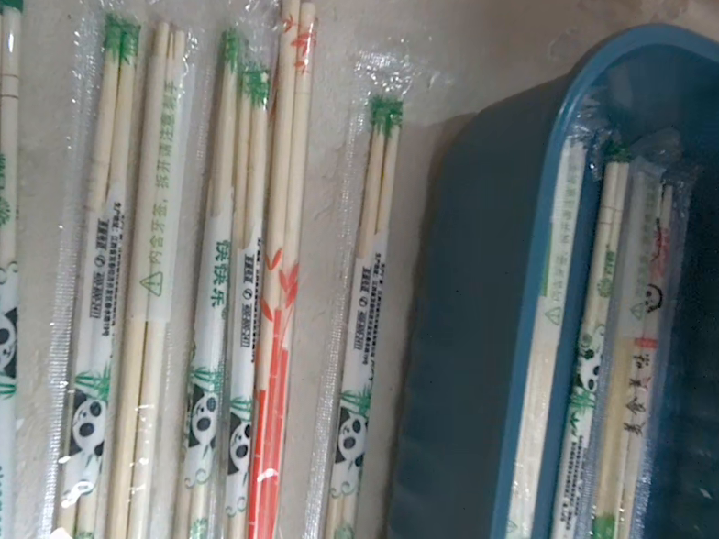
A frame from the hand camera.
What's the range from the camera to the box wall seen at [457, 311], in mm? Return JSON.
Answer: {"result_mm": 196}
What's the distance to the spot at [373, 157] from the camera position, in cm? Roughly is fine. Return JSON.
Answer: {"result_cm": 22}
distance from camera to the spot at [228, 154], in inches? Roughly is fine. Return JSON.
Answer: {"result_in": 7}
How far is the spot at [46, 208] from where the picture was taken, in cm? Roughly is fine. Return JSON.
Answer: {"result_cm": 16}
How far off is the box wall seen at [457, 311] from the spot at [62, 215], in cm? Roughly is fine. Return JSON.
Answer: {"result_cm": 12}
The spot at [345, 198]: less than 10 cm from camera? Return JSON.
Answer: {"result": false}
